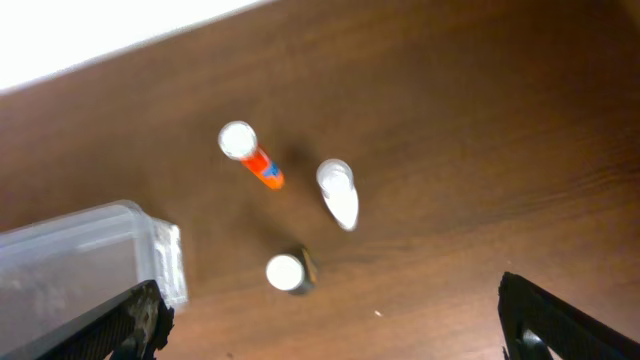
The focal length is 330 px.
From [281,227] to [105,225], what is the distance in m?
0.206

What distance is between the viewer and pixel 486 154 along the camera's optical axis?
406 mm

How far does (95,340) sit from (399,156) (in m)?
0.391

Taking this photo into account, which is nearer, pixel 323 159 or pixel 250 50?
pixel 323 159

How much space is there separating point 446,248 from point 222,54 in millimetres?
421

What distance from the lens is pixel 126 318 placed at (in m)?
0.073

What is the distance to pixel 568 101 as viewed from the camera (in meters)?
0.410

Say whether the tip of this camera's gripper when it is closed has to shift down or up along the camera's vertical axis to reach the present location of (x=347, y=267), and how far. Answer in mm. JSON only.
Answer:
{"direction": "down", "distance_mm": 72}

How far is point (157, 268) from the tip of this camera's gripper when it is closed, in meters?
0.297

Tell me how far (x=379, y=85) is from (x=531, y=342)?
40.8cm

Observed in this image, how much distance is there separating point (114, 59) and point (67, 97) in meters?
0.095

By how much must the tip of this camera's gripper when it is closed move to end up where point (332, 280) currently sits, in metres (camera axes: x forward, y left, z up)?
(0.296, -0.019, -0.088)

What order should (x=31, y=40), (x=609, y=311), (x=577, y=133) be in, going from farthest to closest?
(x=31, y=40) → (x=577, y=133) → (x=609, y=311)

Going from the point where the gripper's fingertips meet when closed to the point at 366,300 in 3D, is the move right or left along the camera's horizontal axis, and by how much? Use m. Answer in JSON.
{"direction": "right", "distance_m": 0.058}

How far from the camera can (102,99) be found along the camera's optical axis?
0.503m

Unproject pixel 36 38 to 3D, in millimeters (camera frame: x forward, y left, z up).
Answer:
(469, 409, 205)

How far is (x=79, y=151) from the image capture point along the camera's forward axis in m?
0.482

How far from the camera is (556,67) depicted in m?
0.423

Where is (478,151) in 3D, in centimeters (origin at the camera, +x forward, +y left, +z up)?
(40.8, -20.4, 3.4)

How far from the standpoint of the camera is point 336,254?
39.8 cm

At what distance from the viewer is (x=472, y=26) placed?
0.455m

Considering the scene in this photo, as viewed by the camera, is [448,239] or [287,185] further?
[287,185]

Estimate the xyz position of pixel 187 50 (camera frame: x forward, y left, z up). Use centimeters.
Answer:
(50.9, 20.4, 20.2)

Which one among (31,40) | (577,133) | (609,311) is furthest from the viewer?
(31,40)

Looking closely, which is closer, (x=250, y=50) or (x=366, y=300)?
(x=366, y=300)

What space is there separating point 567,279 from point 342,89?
353mm

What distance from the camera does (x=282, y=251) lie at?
0.407 metres
